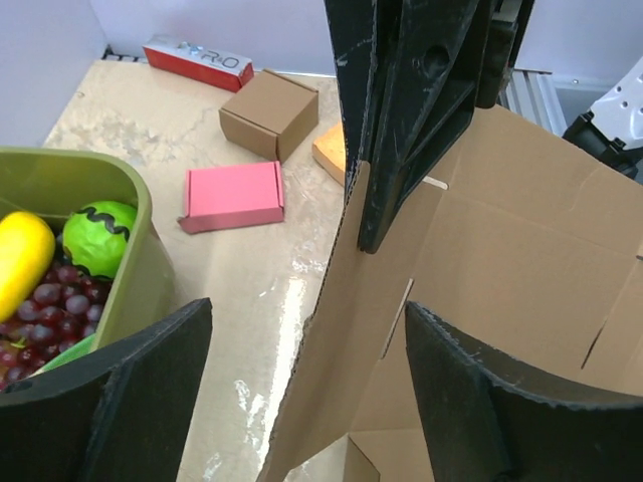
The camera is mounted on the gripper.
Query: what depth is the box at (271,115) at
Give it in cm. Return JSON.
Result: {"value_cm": 55.6}
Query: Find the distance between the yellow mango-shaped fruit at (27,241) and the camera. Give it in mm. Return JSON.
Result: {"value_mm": 383}
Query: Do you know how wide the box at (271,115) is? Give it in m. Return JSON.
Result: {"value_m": 0.120}
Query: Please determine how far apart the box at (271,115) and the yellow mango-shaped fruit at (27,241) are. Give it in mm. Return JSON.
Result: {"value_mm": 331}
